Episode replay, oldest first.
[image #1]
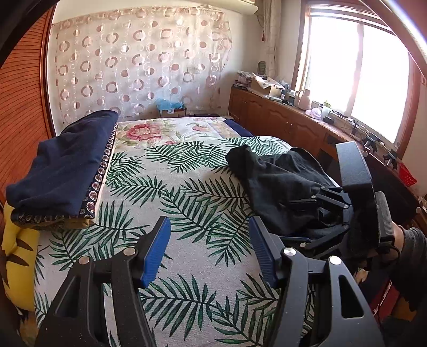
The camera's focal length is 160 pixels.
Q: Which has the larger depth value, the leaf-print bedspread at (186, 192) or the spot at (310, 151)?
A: spot at (310, 151)
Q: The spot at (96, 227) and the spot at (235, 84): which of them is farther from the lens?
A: spot at (235, 84)
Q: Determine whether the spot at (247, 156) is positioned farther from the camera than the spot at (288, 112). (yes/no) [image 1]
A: No
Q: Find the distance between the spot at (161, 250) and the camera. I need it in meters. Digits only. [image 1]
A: 0.092
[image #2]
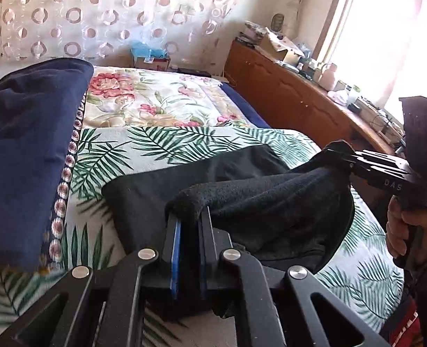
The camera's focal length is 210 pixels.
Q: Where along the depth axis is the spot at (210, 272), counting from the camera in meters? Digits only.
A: 0.071
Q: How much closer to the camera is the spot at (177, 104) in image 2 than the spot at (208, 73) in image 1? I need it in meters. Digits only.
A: 0.809
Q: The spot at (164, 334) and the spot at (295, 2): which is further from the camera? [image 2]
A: spot at (295, 2)
